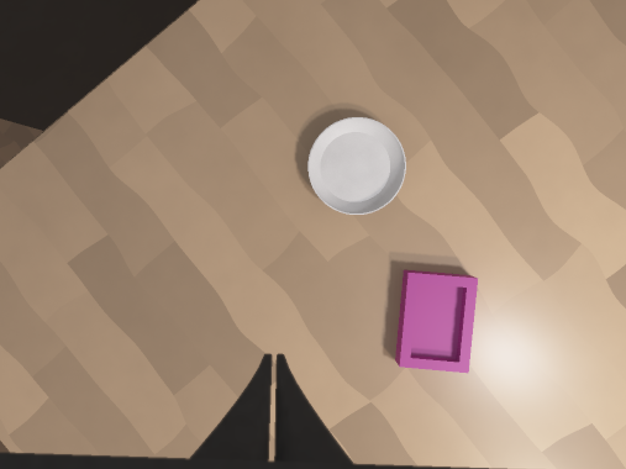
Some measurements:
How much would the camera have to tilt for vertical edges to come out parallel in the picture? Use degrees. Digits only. 85
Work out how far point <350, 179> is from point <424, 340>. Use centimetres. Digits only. 15
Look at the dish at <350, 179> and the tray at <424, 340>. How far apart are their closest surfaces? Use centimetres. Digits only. 6
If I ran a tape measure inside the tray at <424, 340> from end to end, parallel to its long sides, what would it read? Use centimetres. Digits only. 6
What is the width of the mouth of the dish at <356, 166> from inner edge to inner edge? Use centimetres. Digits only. 8
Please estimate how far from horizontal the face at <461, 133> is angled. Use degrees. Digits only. 0
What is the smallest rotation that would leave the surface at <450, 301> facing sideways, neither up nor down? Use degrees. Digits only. 90
